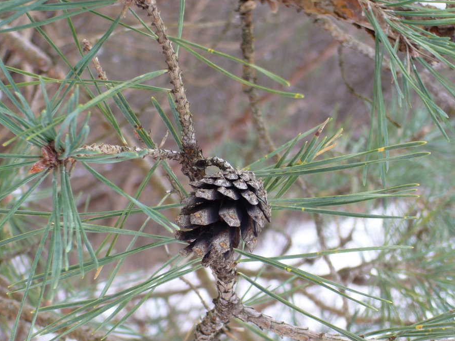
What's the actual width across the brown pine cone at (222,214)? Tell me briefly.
I'd put it at 37 mm.
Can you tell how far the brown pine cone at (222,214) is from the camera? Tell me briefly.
205 mm.
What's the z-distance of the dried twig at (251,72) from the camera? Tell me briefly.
Depth: 318 mm.
